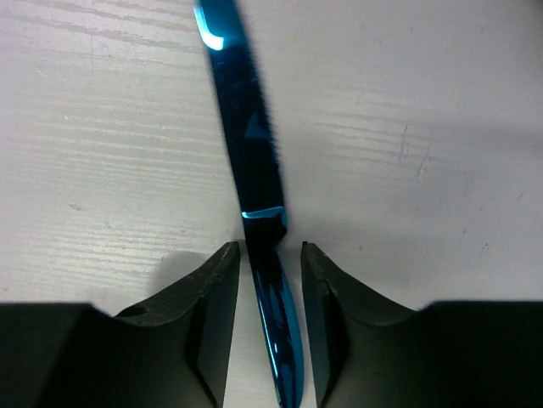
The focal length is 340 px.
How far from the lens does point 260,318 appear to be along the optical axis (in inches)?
6.29

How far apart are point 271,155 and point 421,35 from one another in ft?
0.239

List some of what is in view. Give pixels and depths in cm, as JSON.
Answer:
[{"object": "blue knife", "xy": [246, 119], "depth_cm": 13.4}]

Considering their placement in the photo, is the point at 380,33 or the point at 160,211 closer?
the point at 380,33

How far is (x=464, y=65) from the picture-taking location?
128 mm

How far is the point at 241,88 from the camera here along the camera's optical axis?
0.131m

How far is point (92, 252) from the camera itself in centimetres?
15.3

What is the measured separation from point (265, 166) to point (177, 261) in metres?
0.060

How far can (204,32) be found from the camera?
0.412 feet

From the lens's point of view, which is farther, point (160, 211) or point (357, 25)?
point (160, 211)

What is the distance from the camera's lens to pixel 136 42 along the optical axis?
0.127 metres

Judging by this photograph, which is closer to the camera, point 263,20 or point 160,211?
point 263,20

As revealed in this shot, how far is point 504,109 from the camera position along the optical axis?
0.430 ft

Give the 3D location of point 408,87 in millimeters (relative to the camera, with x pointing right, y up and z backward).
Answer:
(55, 45, -130)

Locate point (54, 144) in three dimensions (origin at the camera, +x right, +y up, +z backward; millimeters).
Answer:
(-90, 25, -139)

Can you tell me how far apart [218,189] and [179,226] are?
25 millimetres

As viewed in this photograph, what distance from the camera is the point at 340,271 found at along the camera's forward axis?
0.104 metres

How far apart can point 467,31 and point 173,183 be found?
13.0cm
